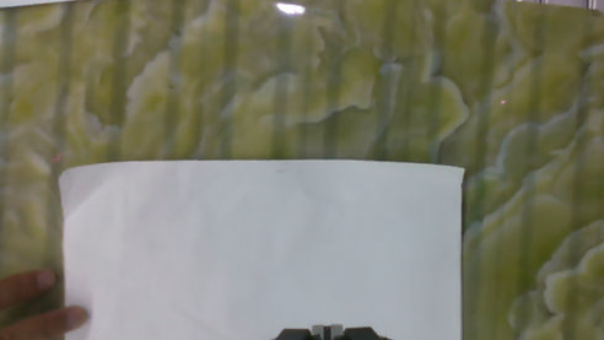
**Question:** Let me check the distance from point [592, 28] to point [174, 86]. [centimetres]
**Answer:** 33.1

**Question:** what depth is point [305, 195] at
[centimetres]
**Answer:** 42.4

**Question:** From the camera, how far is point [550, 308] (centimetres)?
**Answer:** 42.7

**Question:** How far off is point [152, 301] from whoever took this picture (centimetres)?
**Answer:** 41.9

**Question:** Depth of point [592, 28] from the viewer (centimetres)?
**Answer:** 43.3

**Question:** If you stretched a string from point [152, 301] straight to point [446, 127], how long would it be (centimetres)?
**Answer:** 25.9

